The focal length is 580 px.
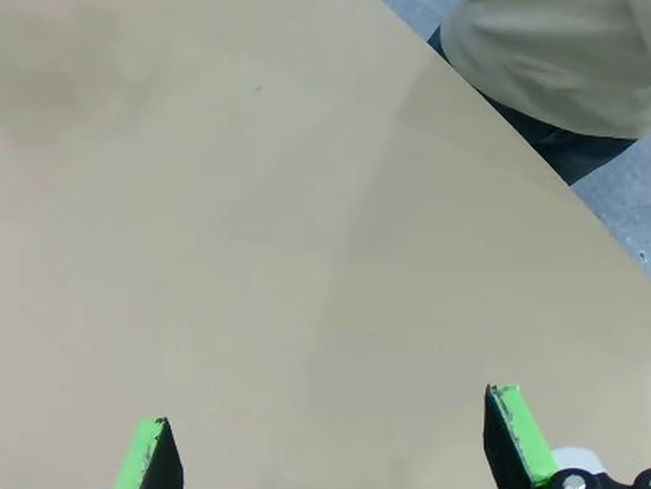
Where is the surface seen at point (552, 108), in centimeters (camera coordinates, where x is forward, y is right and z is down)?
(65.5, 27.3, -16.1)

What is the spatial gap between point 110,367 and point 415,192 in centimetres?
31.4

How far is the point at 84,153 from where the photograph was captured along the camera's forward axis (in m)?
0.506

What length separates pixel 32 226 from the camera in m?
0.480

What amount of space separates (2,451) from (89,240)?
20.1cm

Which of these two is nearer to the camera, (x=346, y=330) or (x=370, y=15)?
(x=346, y=330)

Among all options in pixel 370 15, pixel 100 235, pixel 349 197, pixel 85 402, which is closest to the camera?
pixel 85 402

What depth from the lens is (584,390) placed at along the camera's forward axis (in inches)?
19.98

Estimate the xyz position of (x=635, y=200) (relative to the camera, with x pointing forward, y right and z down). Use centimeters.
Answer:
(161.8, 95.0, -12.6)

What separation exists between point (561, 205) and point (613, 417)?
0.718ft

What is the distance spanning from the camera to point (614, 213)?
159.4 centimetres

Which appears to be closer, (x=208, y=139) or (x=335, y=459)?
(x=335, y=459)

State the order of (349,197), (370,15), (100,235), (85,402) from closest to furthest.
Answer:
(85,402), (100,235), (349,197), (370,15)

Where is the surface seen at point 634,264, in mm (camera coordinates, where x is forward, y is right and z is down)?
(553, 321, 24)

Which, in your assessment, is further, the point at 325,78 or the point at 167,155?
the point at 325,78

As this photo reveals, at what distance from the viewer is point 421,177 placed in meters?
0.546

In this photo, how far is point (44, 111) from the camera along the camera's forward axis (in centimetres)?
51.2

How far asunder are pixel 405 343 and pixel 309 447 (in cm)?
12.1

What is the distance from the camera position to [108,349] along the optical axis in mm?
461

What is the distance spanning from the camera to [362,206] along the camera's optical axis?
529 mm

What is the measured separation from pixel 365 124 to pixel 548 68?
0.233 m

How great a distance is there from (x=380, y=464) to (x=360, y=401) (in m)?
0.056

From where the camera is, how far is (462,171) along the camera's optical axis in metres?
0.554
